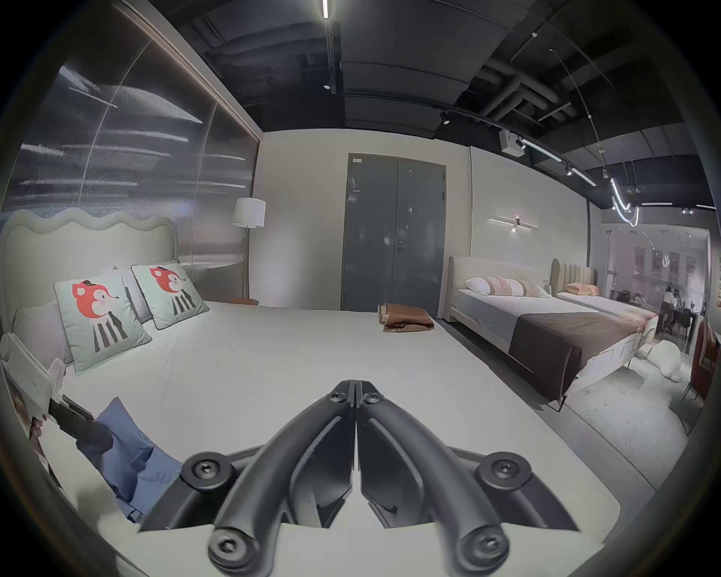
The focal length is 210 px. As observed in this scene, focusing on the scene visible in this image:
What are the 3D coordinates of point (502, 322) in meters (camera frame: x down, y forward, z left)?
(0.305, 1.695, -1.318)

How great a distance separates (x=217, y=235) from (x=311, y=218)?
1.252m

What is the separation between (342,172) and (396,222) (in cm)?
103.5

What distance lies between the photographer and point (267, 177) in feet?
8.607

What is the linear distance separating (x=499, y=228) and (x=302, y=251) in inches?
119.68

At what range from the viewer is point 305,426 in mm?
69

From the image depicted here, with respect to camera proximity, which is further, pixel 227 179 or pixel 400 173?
pixel 400 173

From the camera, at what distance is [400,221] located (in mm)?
2821

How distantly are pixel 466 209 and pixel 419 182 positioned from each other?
2.684 feet

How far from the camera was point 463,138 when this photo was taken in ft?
8.626

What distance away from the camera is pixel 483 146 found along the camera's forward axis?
264.1 centimetres

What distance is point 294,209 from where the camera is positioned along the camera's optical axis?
2723 mm

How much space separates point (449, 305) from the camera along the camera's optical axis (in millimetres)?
2894

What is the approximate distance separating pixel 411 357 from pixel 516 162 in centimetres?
403.3

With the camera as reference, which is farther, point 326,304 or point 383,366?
point 326,304

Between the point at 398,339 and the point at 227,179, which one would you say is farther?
the point at 227,179

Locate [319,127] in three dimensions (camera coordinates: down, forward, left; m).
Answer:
(-2.380, 2.527, 0.612)

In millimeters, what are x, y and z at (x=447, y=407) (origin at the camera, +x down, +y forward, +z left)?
(312, 481, -229)

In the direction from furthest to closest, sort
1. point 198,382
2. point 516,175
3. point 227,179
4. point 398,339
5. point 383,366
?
point 516,175 → point 227,179 → point 398,339 → point 383,366 → point 198,382

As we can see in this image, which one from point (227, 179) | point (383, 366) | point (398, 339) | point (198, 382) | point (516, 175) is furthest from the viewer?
point (516, 175)

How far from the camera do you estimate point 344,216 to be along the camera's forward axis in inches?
109.25

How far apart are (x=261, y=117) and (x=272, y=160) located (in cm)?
93.8

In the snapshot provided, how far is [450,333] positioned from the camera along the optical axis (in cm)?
250.8
